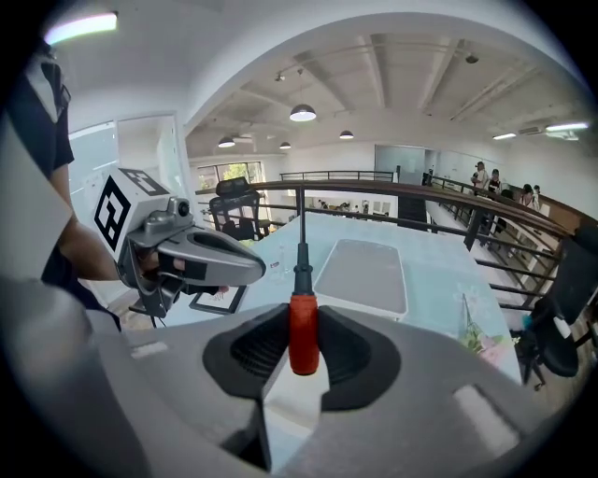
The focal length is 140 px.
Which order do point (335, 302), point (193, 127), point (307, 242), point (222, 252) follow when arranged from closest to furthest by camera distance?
point (222, 252) → point (335, 302) → point (307, 242) → point (193, 127)

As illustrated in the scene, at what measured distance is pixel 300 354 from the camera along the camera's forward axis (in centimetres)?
9.8

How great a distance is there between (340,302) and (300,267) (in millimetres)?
215

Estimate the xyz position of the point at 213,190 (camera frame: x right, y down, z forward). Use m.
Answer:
(-1.317, -0.672, 1.873)

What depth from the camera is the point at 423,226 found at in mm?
777

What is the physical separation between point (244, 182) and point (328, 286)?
1478 millimetres

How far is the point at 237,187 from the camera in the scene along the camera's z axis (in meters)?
1.398

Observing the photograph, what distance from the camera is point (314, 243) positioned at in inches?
25.34

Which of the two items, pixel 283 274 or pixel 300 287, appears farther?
pixel 283 274

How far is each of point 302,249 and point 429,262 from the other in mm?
617

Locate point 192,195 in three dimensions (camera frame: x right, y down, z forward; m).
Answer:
(-1.979, -0.727, 2.142)

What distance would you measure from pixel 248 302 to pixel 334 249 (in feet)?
1.001

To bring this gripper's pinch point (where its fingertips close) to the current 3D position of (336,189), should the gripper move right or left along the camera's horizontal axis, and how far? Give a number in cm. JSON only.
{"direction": "right", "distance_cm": 25.8}

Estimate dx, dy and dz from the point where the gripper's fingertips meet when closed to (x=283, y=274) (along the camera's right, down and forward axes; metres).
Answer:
(-0.052, 0.078, 0.352)

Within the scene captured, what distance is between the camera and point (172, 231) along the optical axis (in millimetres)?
126

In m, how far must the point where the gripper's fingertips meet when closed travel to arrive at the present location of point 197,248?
0.102

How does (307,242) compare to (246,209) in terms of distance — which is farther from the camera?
(246,209)

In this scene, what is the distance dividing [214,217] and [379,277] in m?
1.463

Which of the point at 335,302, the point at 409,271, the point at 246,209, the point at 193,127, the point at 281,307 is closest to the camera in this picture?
the point at 281,307

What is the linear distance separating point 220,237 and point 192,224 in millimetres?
44

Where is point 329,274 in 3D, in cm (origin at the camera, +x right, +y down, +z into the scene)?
(7.1, 9.8, 35.1)

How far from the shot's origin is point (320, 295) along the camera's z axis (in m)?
0.290

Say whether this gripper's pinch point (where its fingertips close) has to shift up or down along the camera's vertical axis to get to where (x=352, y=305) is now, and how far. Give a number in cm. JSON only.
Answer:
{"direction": "down", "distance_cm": 9.4}

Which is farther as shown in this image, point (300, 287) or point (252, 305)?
point (252, 305)

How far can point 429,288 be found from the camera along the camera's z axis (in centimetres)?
34.8

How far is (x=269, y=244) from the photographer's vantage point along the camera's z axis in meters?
0.653

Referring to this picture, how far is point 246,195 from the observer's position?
4.720ft
